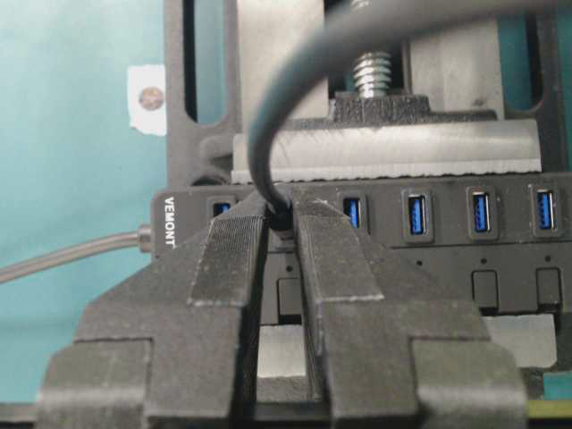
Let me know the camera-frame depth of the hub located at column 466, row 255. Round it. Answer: 0.19m
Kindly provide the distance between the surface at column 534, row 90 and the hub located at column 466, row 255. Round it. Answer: 0.10m
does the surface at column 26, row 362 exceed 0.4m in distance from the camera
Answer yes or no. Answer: no
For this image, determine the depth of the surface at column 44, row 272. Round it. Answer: 0.24m
